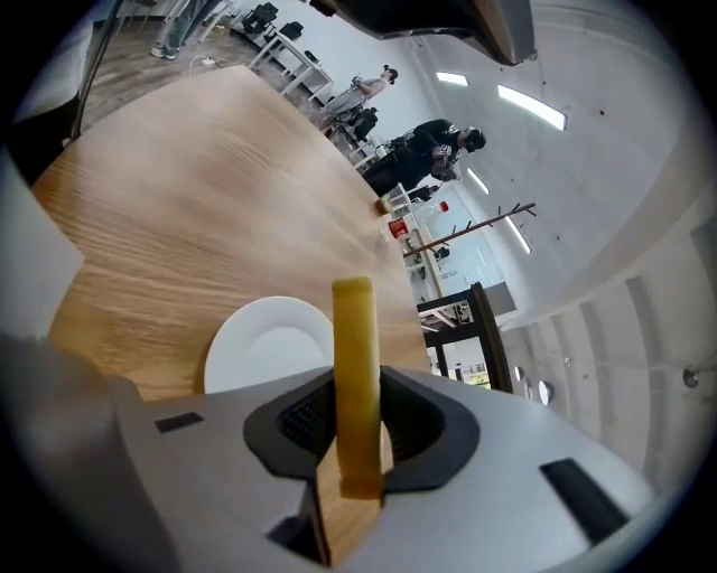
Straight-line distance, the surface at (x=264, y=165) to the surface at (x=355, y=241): 9.6 inches.
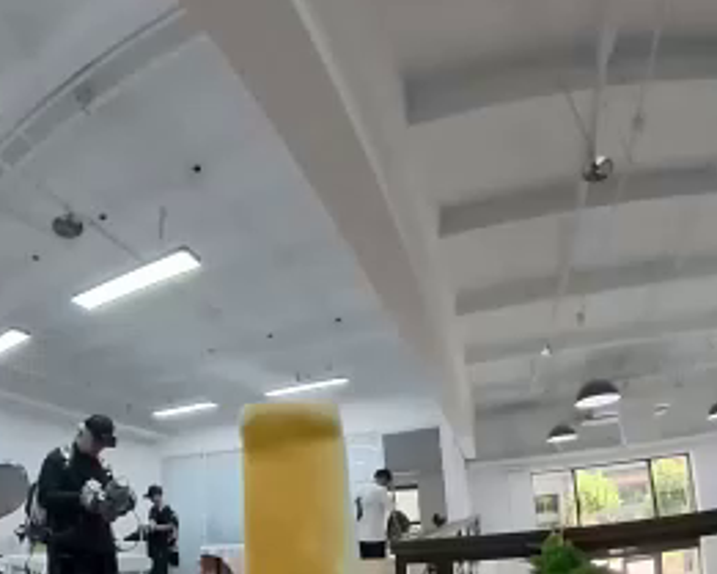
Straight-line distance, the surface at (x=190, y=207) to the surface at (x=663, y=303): 235.2 inches.
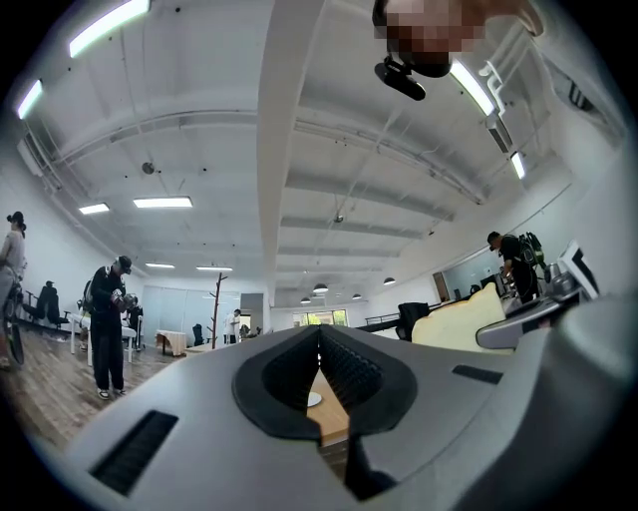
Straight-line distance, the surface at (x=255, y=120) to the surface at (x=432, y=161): 125.6 inches.
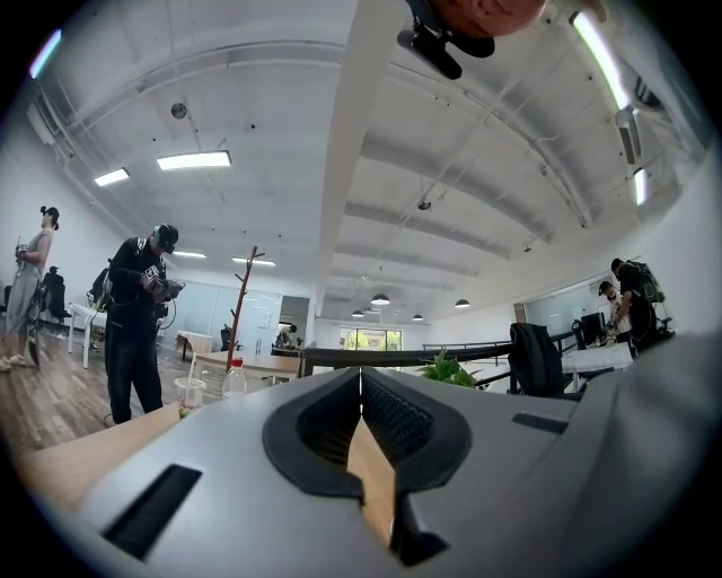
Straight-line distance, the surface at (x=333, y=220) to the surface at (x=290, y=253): 168.1 inches.
